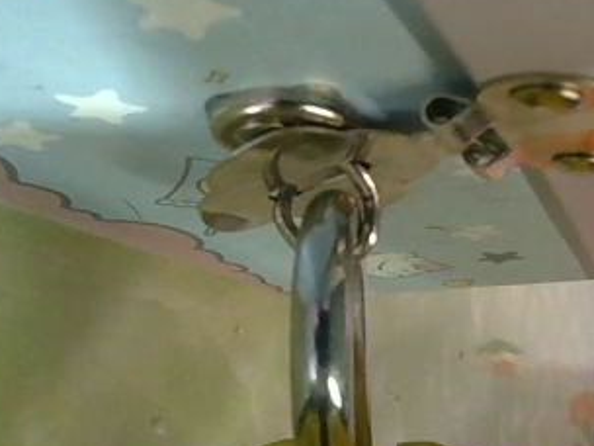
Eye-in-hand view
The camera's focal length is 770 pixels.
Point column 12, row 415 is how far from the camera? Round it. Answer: Its depth is about 4 in.
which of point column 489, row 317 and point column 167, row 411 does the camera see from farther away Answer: Farther: point column 489, row 317
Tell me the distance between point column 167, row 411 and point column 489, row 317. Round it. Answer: Around 8 in, point to point.
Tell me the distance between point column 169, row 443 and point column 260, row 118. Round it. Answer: Roughly 3 in.
